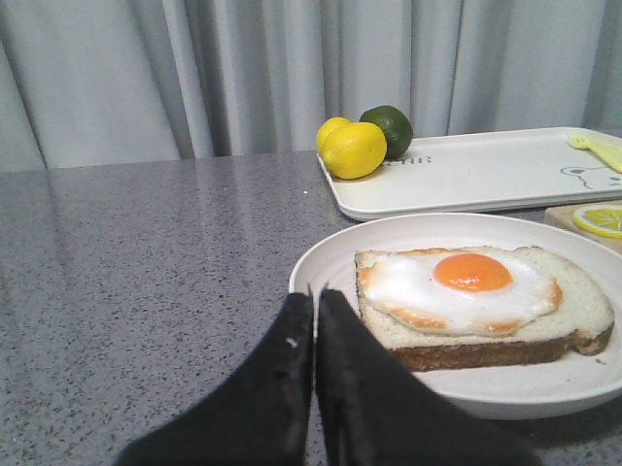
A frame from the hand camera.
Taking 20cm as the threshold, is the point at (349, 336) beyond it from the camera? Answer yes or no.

no

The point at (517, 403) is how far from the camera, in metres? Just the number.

0.178

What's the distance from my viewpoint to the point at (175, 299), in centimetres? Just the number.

32.2

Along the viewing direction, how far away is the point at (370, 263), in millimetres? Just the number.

297

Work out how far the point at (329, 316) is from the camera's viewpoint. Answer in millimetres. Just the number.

103

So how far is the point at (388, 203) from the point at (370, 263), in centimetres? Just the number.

17.6

